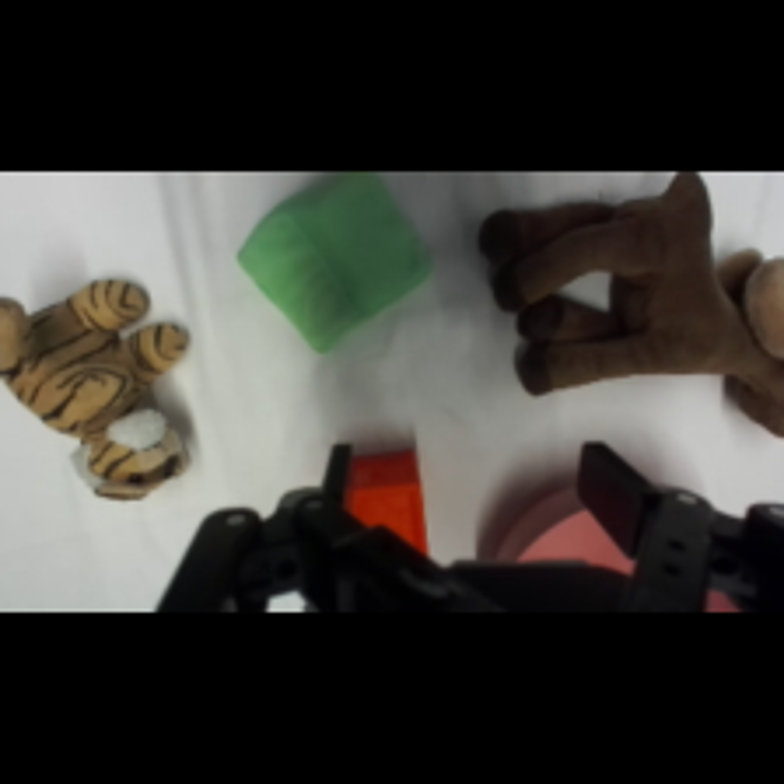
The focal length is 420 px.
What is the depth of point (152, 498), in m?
0.32
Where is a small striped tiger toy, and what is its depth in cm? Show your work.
Position in the image: (68, 362)
Edge pixels: (94, 285), (94, 484)
Span in pixels = 484 - 285 = 199 px
Actual span ≈ 12.2 cm
Distance from the camera = focal length · actual span / span in pixels = 420 · 12.2 / 199 = 25.7 cm
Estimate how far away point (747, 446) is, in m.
0.32
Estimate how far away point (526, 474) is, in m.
0.32
